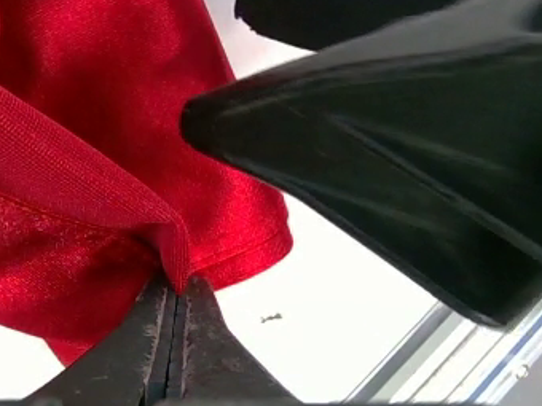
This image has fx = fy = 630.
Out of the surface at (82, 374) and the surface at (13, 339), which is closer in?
surface at (82, 374)
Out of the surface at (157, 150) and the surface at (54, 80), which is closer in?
surface at (54, 80)
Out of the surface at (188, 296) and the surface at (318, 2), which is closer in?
surface at (188, 296)
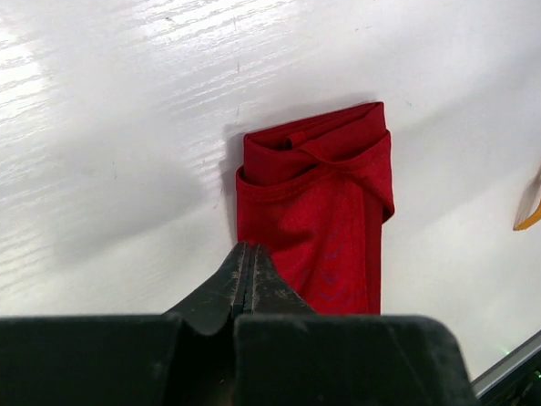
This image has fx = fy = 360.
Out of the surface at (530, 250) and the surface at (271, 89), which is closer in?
surface at (271, 89)
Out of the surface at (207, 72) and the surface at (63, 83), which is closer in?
surface at (63, 83)
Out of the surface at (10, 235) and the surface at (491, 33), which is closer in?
surface at (10, 235)
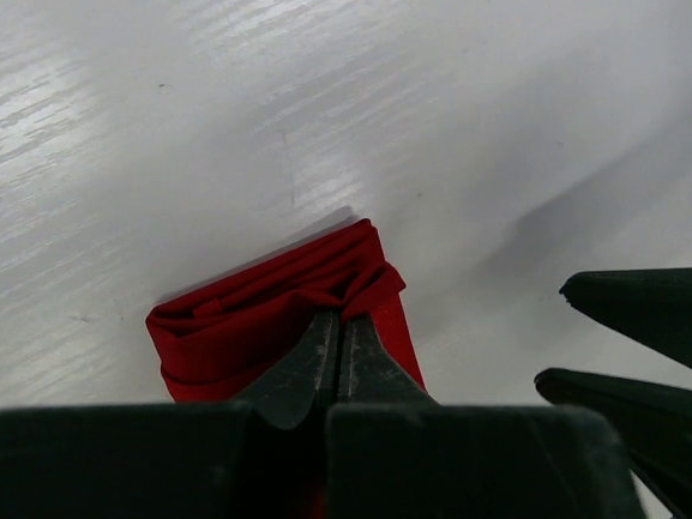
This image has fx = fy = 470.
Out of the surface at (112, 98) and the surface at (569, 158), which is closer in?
surface at (112, 98)
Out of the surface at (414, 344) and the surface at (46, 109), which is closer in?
surface at (46, 109)
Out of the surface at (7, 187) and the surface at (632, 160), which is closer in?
surface at (7, 187)
